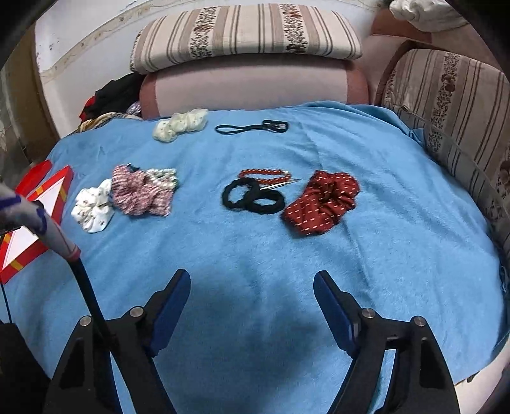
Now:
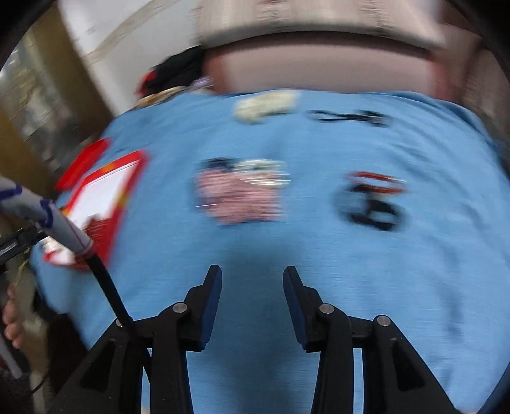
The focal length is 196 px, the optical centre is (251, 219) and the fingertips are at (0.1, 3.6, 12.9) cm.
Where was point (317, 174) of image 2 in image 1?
[206, 176]
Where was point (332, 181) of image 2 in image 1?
[218, 180]
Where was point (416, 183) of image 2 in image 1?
[304, 171]
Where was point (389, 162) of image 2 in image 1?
[279, 158]
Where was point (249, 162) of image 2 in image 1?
[150, 170]
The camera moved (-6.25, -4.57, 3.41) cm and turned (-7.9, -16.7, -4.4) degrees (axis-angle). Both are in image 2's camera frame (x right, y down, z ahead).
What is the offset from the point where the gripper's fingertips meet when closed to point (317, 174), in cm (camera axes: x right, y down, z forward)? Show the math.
Same point in image 1: (206, 176)
Lens distortion: too large to triangulate
Depth by eye ≈ 23.7 cm
Right of the camera ≈ 8.4 cm
Down from the camera ≈ -5.8 cm
Offset = (right, down, depth) - fingertips = (8.4, -5.8, 23.7) - (0.1, 3.6, 12.9) = (8.3, -9.4, 10.8) cm
Would closing now pinch that exact spot? no
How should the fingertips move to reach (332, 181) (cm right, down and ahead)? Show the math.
Same point in image 1: (218, 180)
Lens distortion: too large to triangulate
Depth by eye ≈ 22.6 cm
Right of the camera ≈ 10.0 cm
Down from the camera ≈ -4.8 cm
Offset = (right, down, depth) - fingertips = (10.0, -4.8, 22.6) - (0.1, 3.6, 12.9) = (9.9, -8.4, 9.7) cm
Would closing now pinch that exact spot? no
